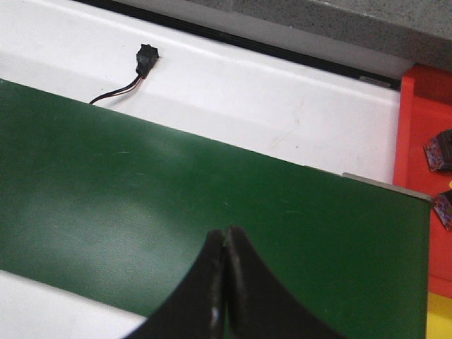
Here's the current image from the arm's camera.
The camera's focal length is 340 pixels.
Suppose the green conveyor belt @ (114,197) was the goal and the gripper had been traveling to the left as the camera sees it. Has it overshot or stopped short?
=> stopped short
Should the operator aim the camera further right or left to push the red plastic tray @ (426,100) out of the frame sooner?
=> left
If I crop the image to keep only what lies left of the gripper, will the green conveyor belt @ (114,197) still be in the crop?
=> yes
